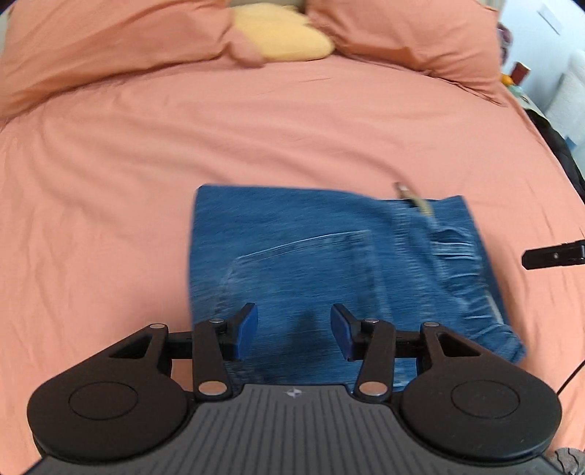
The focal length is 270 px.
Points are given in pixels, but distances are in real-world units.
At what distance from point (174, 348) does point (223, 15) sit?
564mm

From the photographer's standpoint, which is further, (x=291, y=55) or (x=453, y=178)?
(x=291, y=55)

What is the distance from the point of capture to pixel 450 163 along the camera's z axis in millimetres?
381

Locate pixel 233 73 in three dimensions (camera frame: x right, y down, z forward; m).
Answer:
(-0.108, -0.307, 0.414)

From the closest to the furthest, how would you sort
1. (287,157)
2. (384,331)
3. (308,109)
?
(384,331) < (287,157) < (308,109)

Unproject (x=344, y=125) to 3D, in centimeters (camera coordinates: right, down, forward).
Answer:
(7.6, -17.6, 37.4)

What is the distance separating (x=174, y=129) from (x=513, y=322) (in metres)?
0.541

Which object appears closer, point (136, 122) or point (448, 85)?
point (136, 122)

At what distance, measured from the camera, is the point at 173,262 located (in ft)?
0.817

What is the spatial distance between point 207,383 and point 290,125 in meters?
0.360

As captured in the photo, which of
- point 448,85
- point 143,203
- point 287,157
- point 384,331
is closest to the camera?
point 384,331

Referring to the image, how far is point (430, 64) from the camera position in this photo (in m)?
0.526

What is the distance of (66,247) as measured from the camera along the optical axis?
9.23 inches

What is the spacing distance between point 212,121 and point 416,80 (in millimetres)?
492

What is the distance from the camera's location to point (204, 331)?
90 mm

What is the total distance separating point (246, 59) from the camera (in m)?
0.420

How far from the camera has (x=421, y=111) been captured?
1.451ft

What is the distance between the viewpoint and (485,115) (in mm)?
519

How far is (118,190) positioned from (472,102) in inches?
31.45

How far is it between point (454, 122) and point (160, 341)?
603 millimetres

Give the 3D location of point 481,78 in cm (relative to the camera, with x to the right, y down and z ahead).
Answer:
(55.9, -49.2, 54.8)

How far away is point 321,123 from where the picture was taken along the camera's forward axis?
37.0 centimetres

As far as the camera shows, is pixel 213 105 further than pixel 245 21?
No
